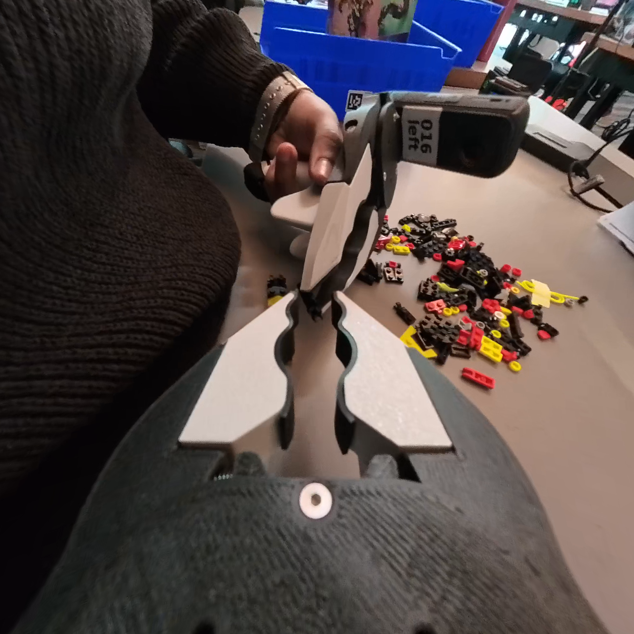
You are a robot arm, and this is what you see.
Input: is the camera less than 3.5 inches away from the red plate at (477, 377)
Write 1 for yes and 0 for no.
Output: 0
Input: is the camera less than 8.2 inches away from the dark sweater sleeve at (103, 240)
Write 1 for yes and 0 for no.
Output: 1
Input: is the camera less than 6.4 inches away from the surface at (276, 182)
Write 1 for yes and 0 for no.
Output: 0
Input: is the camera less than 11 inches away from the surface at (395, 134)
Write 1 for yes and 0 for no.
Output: 1
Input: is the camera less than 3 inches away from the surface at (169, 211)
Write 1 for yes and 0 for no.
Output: 0
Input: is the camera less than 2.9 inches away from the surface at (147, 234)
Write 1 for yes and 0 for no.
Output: 0
